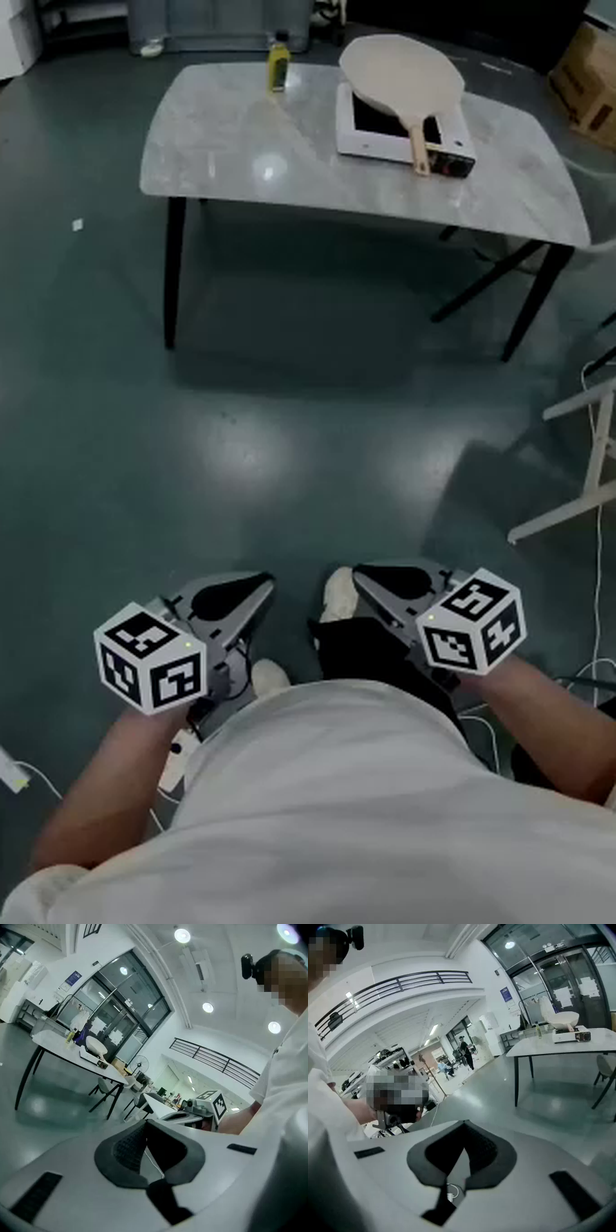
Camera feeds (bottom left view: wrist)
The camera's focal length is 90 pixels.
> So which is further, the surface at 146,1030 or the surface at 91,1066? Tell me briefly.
Looks like the surface at 146,1030.
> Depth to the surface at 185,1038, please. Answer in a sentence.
That's 4.68 metres.
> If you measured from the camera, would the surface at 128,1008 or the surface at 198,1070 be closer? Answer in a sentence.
That's the surface at 128,1008.
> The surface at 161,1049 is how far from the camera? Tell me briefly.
Estimated at 4.78 metres.
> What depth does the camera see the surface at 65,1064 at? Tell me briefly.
1.58 metres or so.
